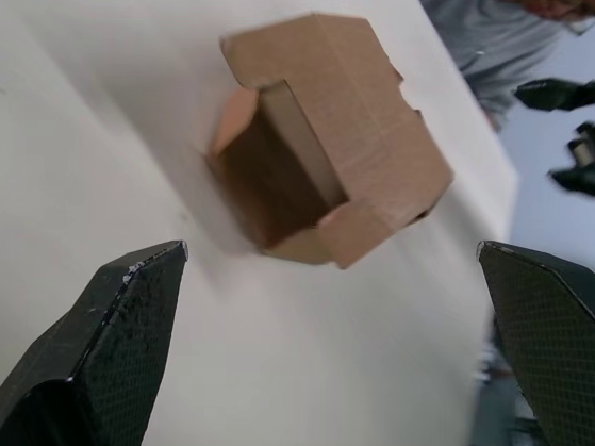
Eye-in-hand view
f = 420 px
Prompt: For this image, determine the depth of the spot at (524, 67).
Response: 96.4 cm

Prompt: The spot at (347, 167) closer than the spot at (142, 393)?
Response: no

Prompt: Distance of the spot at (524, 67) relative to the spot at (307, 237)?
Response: 100.5 cm

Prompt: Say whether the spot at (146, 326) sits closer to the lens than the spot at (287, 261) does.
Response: yes

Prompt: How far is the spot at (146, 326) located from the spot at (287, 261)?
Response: 12.4 cm

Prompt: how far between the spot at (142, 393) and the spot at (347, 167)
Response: 12.4 cm

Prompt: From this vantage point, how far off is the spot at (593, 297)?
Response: 6.8 cm

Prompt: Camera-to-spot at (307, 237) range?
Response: 18.5 cm

